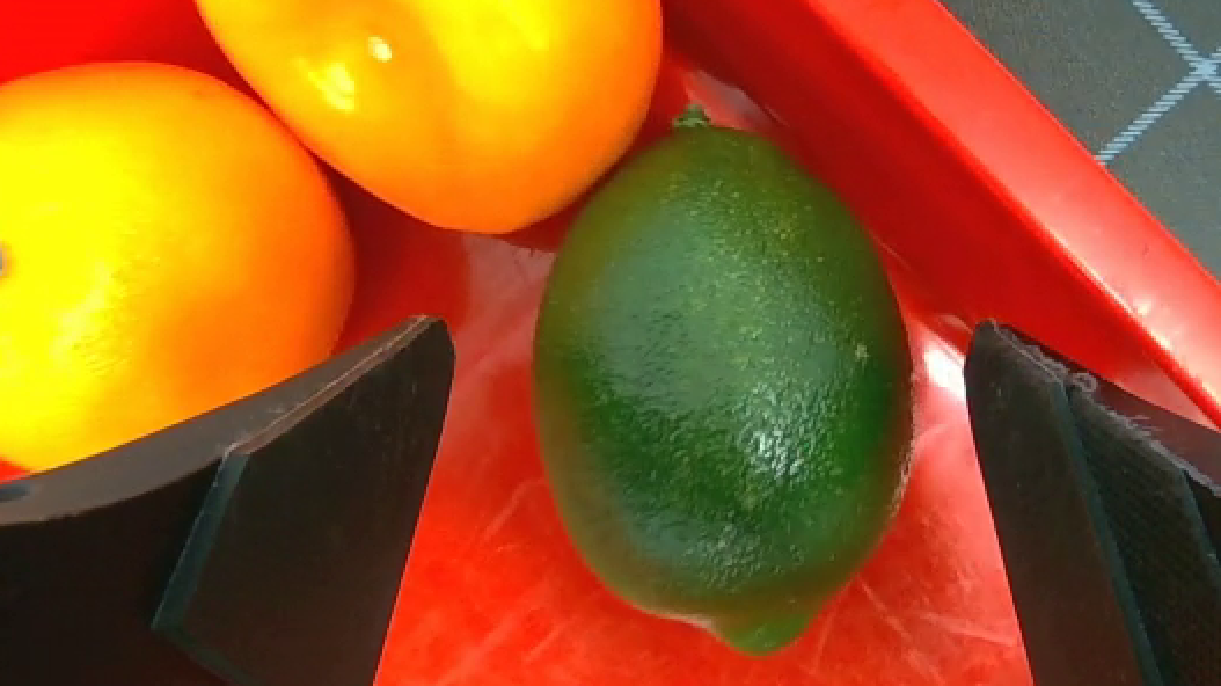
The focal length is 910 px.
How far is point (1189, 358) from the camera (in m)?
0.116
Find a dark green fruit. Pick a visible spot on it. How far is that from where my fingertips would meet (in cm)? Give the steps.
Where the fingertips would meet: pixel (702, 347), depth ≈ 14.9 cm
Dark green fruit: pixel (721, 378), depth ≈ 13.8 cm
Forward = object depth - fingertip depth = 13.8 - 14.9 = -1.1 cm
Right of the fingertips ≈ 0.3 cm
Down from the fingertips ≈ 0.4 cm
Straight-line distance = √(forward² + right² + down²) = √((-1.1)² + 0.3² + 0.4²) = 1.2 cm
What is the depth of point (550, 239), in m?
0.201
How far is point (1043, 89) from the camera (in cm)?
20.4
